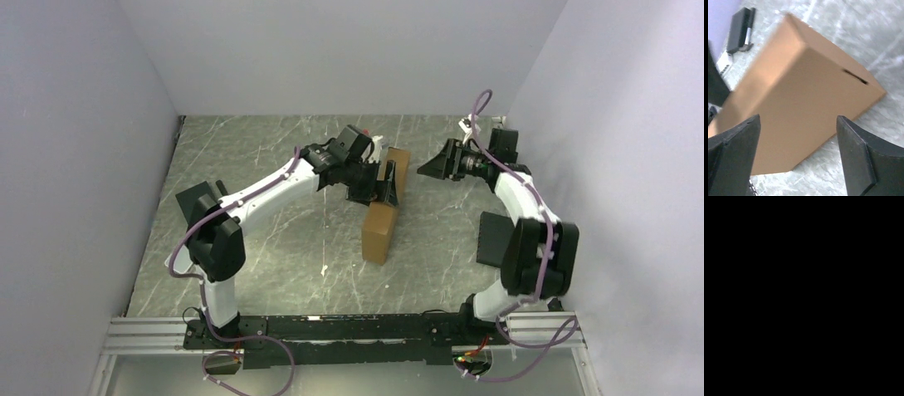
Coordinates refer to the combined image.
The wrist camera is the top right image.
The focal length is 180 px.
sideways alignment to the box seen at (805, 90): right by 0.5 centimeters
